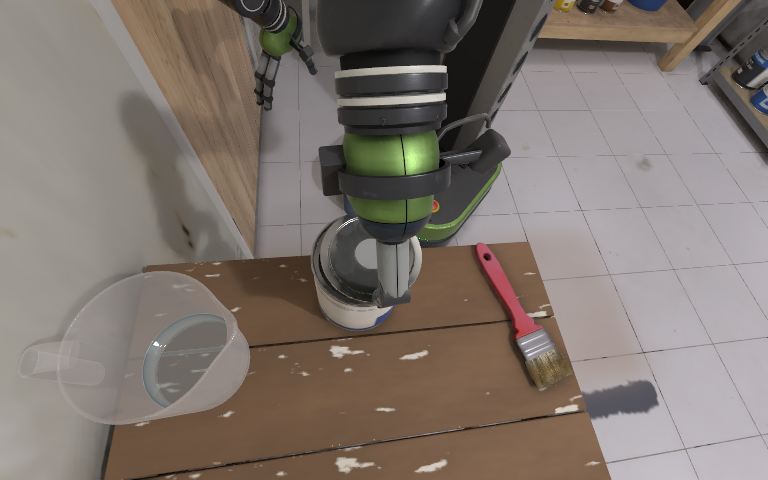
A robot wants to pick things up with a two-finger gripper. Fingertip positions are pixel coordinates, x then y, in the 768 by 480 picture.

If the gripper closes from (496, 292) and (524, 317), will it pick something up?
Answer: No

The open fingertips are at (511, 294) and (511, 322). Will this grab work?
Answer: No

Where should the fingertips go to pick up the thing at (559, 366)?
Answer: [[499, 313], [523, 303]]

